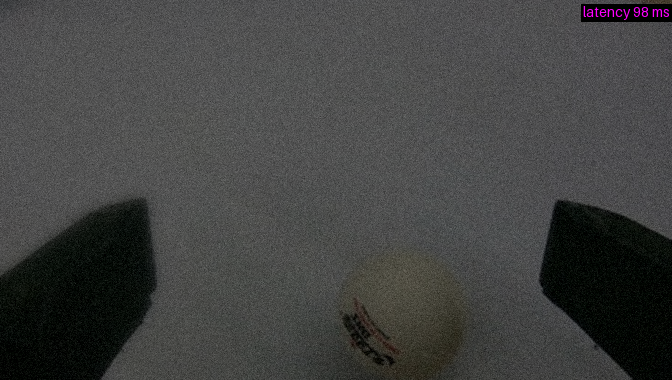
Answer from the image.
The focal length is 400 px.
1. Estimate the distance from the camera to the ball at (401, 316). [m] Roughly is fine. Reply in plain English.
0.11 m.
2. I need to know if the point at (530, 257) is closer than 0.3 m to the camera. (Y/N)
Y.
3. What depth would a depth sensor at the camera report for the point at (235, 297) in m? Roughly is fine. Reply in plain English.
Around 0.15 m.
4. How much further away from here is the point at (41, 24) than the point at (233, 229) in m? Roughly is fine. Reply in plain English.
About 0.08 m.
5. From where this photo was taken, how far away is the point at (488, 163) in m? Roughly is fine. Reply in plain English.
Roughly 0.19 m.
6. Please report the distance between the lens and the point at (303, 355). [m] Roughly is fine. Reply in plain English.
It's about 0.14 m away.
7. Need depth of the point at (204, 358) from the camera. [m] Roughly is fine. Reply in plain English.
It's 0.14 m away.
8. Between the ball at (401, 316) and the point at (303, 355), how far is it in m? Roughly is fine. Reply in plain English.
Roughly 0.05 m in a straight line.
